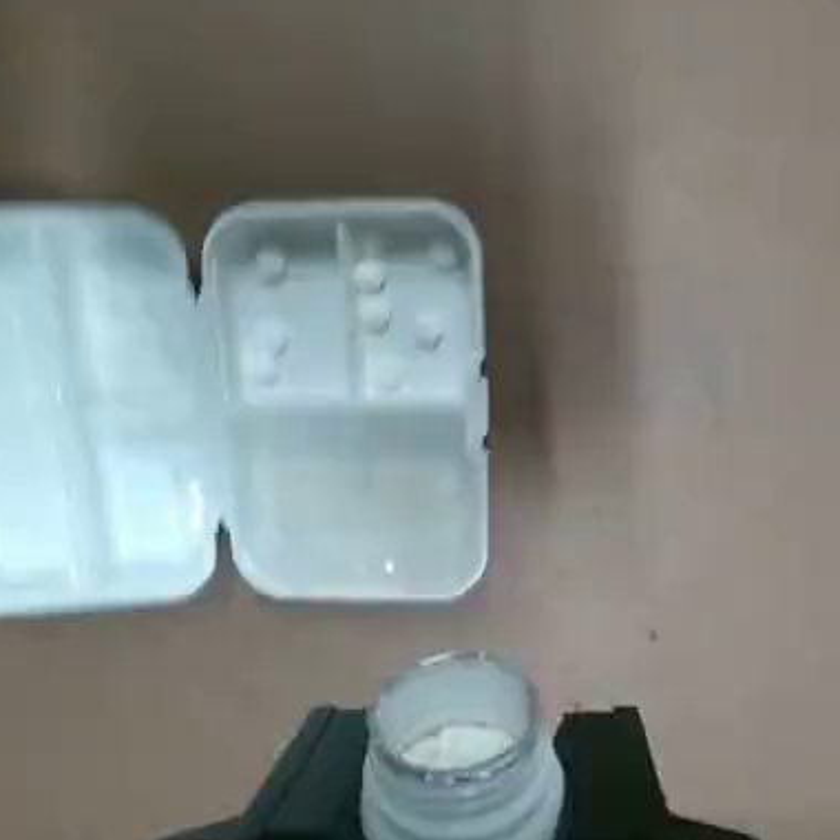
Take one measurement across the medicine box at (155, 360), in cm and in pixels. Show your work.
Actual span ≈ 10.8 cm
Opposite edges: (154, 216), (157, 603)
Span in pixels = √((157 − 154)² + (603 − 216)²) = 387 px
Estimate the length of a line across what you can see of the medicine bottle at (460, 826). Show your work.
Actual span ≈ 2.6 cm
Opposite edges: (363, 826), (558, 826)
Span in pixels = 558 − 363 = 195 px
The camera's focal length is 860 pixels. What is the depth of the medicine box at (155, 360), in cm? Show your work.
Depth = focal length × actual span / span in pixels = 860 × 10.8 / 387 = 24.0 cm
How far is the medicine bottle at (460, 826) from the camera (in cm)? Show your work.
Depth = focal length × actual span / span in pixels = 860 × 2.6 / 195 = 11.5 cm
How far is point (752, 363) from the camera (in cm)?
25.4
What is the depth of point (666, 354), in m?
0.253
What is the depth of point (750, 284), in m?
0.248
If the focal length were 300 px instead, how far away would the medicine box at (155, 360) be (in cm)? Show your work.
Depth = focal length × actual span / span in pixels = 300 × 10.8 / 387 = 8.4 cm
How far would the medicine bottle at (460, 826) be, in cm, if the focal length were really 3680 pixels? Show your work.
Depth = focal length × actual span / span in pixels = 3680 × 2.6 / 195 = 49.1 cm
